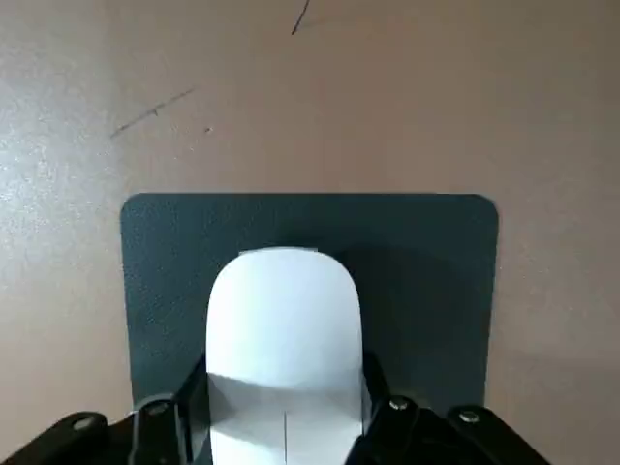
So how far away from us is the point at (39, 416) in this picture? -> It's 0.181m away.
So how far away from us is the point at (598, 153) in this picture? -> It's 0.151m away.
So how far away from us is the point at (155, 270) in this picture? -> It's 0.167m away.
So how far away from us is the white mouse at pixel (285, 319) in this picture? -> It's 0.134m away.
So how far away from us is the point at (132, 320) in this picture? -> It's 0.171m away.
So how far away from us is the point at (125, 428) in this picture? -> It's 0.099m away.
